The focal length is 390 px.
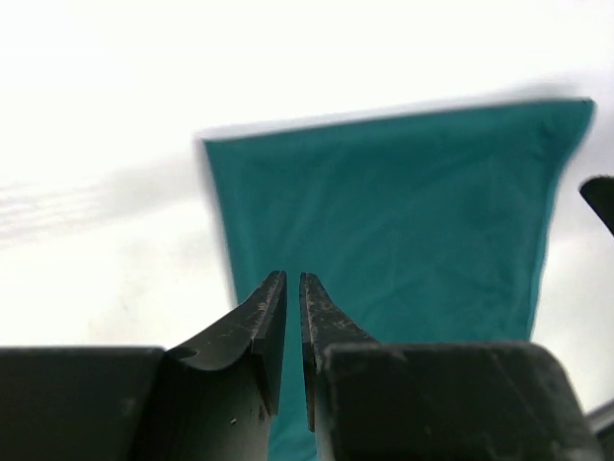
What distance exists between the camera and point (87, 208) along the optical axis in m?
0.181

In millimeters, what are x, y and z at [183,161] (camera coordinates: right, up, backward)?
(-61, 34, -191)

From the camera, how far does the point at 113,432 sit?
0.101 ft

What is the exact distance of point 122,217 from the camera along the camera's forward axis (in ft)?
0.619

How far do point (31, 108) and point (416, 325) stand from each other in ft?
0.872

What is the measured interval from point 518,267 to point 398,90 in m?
0.186

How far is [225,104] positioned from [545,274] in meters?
0.303

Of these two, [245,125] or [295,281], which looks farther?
[295,281]

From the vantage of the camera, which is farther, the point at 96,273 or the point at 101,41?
the point at 96,273

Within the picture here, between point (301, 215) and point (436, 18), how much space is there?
0.135 m

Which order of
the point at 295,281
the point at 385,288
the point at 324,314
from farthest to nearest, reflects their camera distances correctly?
the point at 385,288 → the point at 295,281 → the point at 324,314

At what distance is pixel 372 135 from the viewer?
0.722 feet

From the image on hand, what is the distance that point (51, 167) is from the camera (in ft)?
0.560

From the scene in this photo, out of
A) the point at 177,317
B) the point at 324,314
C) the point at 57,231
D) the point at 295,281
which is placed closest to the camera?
the point at 324,314

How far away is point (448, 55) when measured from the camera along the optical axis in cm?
22.8

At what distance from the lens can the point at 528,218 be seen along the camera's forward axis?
0.297 metres

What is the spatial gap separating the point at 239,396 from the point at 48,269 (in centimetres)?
16.3

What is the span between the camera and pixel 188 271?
0.688 feet

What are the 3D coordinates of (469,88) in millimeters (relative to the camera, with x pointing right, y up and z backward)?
(101, 89, -240)

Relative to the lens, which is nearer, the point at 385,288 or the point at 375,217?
the point at 375,217

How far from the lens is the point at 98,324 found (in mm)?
201

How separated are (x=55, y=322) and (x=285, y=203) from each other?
0.132 metres

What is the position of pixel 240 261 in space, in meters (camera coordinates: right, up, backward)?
(-0.038, -0.017, -0.218)
